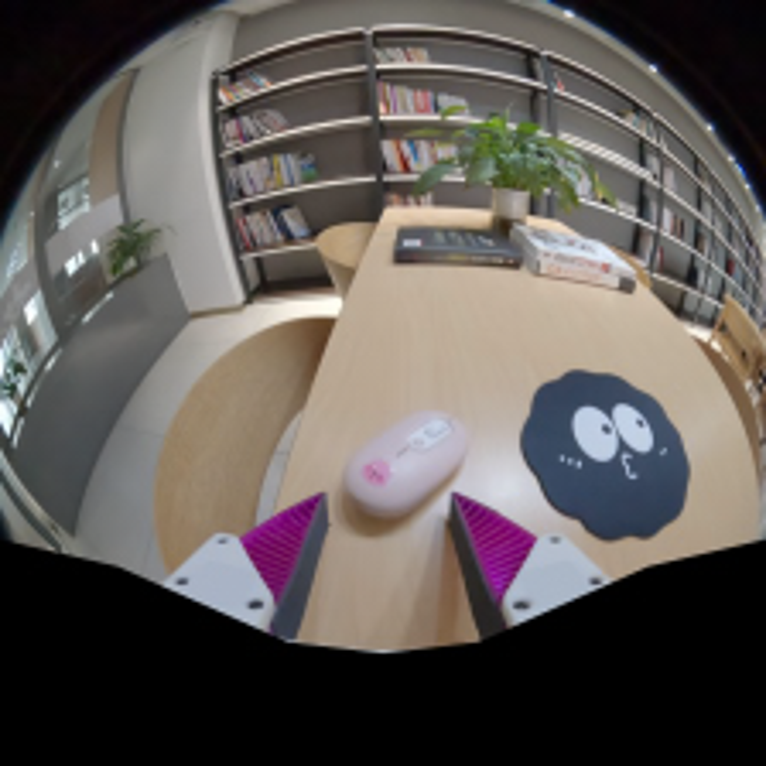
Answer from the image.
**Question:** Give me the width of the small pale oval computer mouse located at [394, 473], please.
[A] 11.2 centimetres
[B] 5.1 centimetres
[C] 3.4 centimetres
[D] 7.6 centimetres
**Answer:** B

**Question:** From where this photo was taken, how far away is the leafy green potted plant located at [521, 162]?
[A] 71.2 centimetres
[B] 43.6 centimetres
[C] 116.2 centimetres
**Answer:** B

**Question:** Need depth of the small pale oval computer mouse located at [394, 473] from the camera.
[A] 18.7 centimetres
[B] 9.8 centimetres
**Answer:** A

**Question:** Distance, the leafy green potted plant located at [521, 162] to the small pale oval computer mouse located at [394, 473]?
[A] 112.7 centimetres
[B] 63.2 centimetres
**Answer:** B

